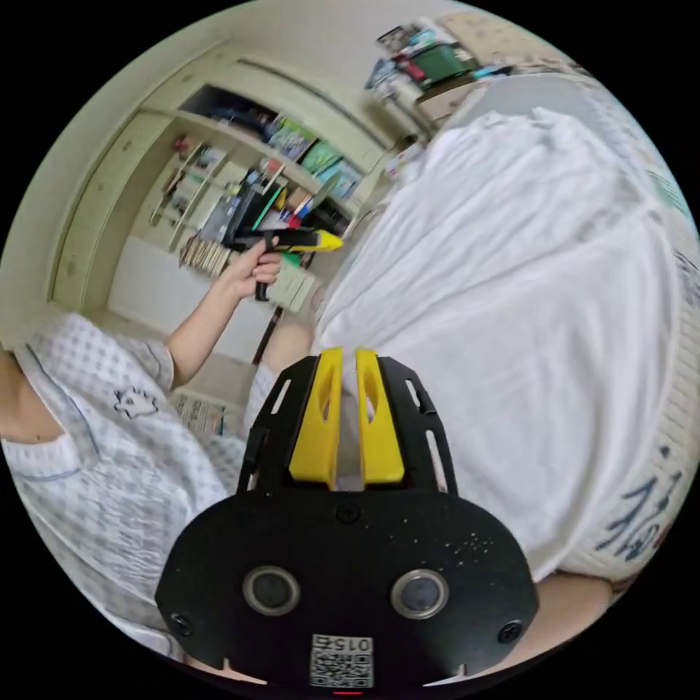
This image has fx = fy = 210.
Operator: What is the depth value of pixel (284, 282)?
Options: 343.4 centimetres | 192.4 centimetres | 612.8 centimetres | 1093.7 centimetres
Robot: 192.4 centimetres
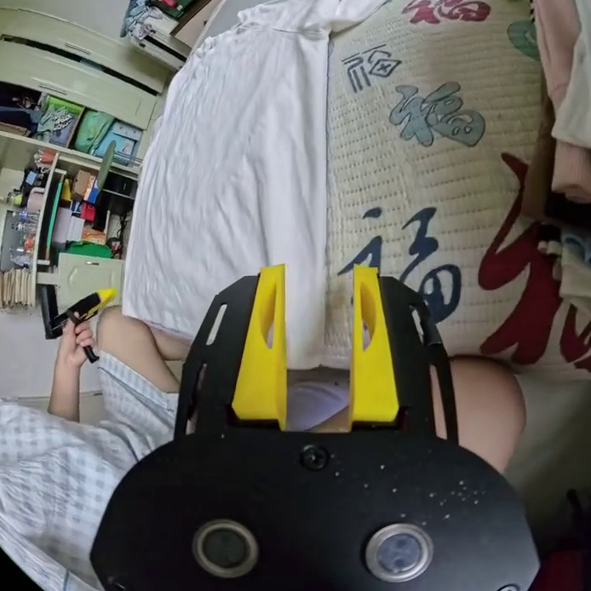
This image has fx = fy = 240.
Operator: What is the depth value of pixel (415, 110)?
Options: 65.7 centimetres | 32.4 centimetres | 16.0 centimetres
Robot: 16.0 centimetres
